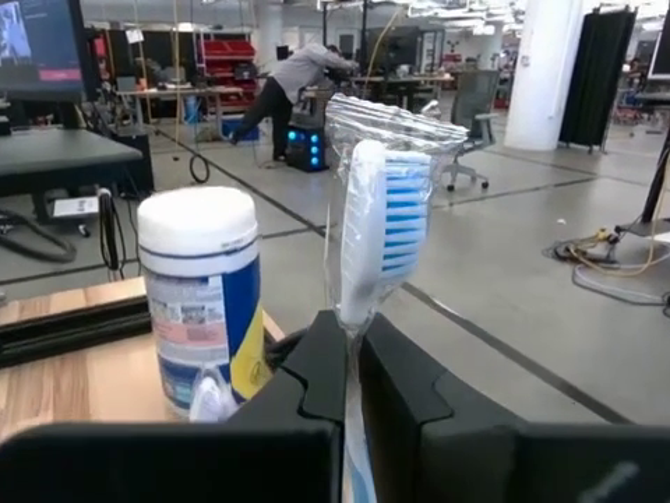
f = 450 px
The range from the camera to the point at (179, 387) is 0.43m.
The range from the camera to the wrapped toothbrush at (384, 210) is 0.09m.
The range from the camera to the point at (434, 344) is 2.11m.
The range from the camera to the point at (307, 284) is 2.62m.
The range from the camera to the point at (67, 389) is 0.48m.
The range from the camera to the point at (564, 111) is 6.09m.
